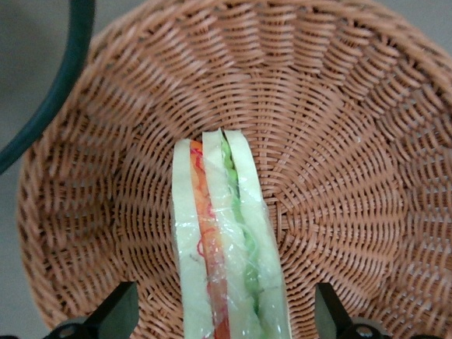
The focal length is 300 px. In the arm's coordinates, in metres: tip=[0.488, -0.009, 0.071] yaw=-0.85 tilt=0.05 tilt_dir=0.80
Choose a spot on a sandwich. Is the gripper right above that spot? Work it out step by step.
Sandwich: pixel (229, 264)
Spot straight below the gripper: (228, 287)
Gap right in the picture ~ 0.002 m
Gap up in the picture ~ 0.021 m
Picture right, in the arm's axes = (cos(yaw), sin(yaw)) = (cos(-0.85), sin(-0.85)) = (0.660, -0.751)
Picture up, in the arm's axes = (-sin(yaw), cos(yaw)) = (0.751, 0.660)
Move = gap right * picture right + gap up * picture up = 0.002 * (0.660, -0.751) + 0.021 * (0.751, 0.660) = (0.017, 0.012) m
Target = tip + move = (0.488, -0.009) + (0.017, 0.012) = (0.505, 0.003) m
Length of the move = sqrt(0.017**2 + 0.012**2) = 0.021 m
Lined up (within 0.02 m)? 0.021 >= 0.02, so no
